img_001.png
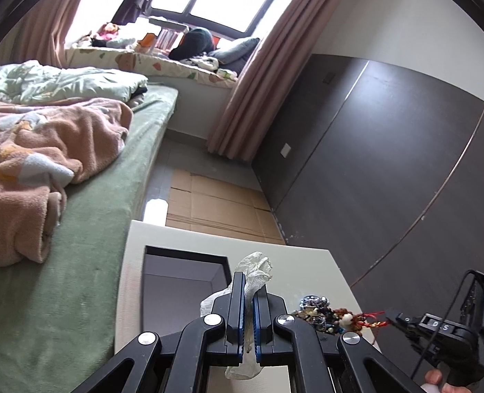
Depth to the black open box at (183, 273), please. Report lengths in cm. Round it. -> ~25 cm.
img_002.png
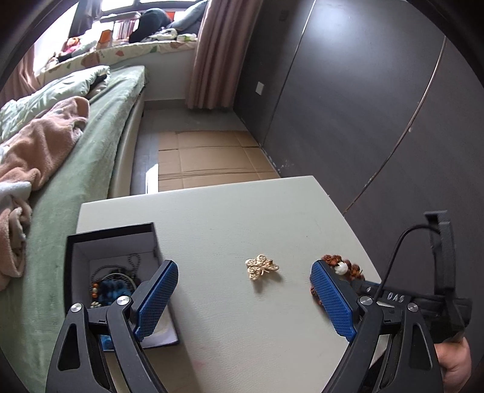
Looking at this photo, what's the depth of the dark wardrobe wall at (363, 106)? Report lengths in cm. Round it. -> ~50 cm.
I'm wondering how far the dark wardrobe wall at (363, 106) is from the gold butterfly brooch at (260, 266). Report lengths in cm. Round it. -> ~67 cm.
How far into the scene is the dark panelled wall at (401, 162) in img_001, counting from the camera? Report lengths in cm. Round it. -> ~65 cm.
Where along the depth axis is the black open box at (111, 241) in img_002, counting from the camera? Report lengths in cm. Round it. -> ~16 cm.
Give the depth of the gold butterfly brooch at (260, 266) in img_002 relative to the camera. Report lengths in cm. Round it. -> ~22 cm.
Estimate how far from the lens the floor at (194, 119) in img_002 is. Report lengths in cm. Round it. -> ~132 cm.
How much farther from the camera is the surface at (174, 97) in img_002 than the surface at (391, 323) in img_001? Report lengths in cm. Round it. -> 113 cm.
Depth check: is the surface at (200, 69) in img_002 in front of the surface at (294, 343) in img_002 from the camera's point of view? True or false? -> False.
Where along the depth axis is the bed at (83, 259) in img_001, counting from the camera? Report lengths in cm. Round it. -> ~21 cm.
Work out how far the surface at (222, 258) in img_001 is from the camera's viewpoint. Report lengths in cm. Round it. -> ~25 cm.
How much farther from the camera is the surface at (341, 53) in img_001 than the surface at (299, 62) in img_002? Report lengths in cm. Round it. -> 37 cm.
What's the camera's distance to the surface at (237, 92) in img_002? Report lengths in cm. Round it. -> ~143 cm.
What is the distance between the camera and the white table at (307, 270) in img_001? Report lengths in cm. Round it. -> ~39 cm.
